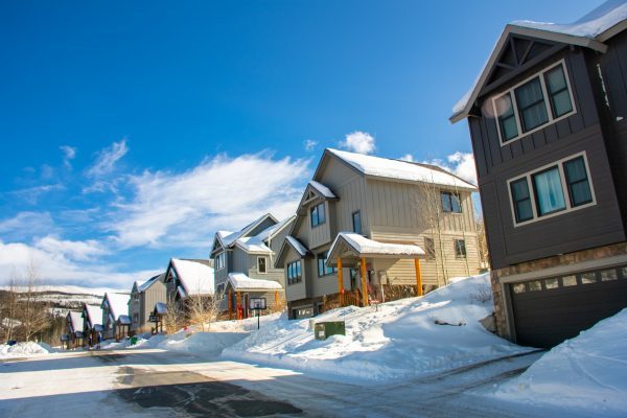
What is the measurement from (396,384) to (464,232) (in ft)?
63.2

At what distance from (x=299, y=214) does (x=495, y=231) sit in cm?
1749

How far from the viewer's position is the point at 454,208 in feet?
93.5

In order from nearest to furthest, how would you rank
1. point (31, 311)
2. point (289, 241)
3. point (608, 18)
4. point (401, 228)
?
1. point (608, 18)
2. point (401, 228)
3. point (289, 241)
4. point (31, 311)

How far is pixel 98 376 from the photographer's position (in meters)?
15.0

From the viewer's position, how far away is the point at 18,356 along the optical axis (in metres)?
35.7

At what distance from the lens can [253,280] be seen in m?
42.1

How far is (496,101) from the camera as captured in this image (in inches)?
619

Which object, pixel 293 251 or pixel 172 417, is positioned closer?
pixel 172 417

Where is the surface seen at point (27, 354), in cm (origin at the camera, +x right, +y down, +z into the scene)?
(-2373, 1210, 3891)

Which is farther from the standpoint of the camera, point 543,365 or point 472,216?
point 472,216

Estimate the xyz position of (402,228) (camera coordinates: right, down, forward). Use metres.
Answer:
(5.06, 1.10, 26.56)

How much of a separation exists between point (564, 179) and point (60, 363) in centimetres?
2342

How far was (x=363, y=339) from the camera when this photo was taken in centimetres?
1586

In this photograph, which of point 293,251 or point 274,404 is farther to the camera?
point 293,251

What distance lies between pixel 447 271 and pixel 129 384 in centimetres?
1937

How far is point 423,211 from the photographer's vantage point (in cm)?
2747

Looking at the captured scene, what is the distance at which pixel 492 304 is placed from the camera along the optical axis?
16406mm

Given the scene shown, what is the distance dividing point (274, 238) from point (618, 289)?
117 ft

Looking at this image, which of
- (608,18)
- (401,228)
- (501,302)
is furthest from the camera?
(401,228)

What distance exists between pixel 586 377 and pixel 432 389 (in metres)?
2.96

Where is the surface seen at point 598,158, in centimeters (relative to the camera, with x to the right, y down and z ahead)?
(751, -134, 1235)

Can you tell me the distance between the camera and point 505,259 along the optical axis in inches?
592
